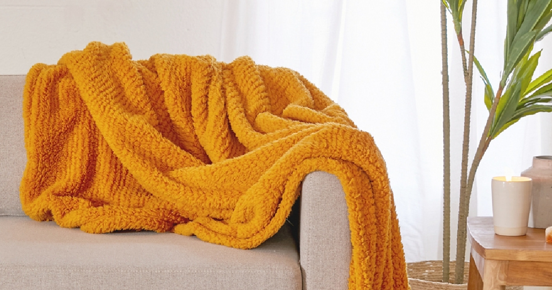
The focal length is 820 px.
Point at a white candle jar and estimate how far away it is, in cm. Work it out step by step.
Position in the image: (511, 205)
Edge pixels: (510, 235), (511, 176)
Apparent size = √((511 − 510)² + (235 − 176)²) = 59 px
True size ≈ 12.5 cm
Distance from the camera = focal length × true size ÷ apparent size = 820 × 12.5 ÷ 59 = 173.7 cm
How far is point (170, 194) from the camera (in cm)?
189.2
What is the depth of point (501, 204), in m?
1.757
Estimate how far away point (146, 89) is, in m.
2.037
